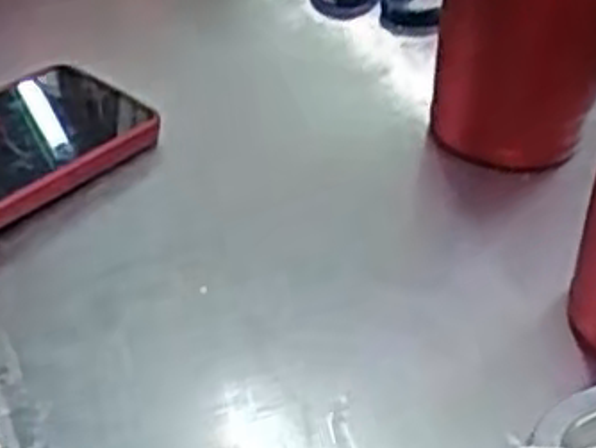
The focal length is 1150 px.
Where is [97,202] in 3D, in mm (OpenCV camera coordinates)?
(-97, -10, 546)

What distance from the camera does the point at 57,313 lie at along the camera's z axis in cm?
48.1

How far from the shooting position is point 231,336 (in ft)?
1.558

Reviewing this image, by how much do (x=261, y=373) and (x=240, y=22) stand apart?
1.193 ft

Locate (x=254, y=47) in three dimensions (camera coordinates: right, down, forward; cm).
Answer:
(-2.8, -11.1, 72.8)

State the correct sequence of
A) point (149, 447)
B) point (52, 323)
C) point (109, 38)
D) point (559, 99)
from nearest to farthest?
1. point (149, 447)
2. point (52, 323)
3. point (559, 99)
4. point (109, 38)

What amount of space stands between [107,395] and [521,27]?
0.876 ft

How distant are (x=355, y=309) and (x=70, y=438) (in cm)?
14.0

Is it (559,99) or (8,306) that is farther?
(559,99)

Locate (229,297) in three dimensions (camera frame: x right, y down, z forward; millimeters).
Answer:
(-30, 32, 497)

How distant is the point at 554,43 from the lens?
0.574 meters

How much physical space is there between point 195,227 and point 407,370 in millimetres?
131

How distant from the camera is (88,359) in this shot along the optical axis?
461 millimetres

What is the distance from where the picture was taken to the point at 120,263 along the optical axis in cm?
50.9

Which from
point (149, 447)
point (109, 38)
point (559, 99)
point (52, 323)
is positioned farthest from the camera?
point (109, 38)

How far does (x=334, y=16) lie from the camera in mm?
725

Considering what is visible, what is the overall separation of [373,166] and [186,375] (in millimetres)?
188

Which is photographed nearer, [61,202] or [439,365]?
[439,365]

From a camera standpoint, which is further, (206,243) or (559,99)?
(559,99)

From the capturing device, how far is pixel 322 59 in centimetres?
68.9

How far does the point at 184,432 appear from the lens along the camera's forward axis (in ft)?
1.412

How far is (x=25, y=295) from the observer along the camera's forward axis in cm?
48.8

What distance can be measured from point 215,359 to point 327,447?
0.061m
